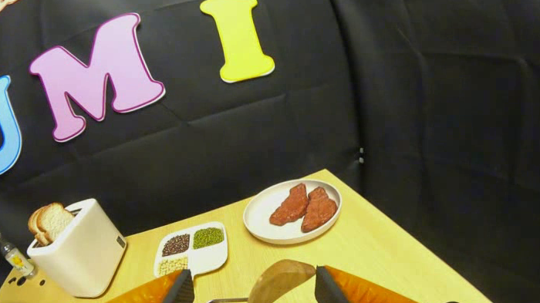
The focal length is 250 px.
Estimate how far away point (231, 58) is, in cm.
62.8
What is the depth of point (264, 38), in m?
0.64
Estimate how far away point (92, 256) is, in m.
0.40
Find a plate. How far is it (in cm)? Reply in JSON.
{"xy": [278, 236], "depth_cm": 43.4}
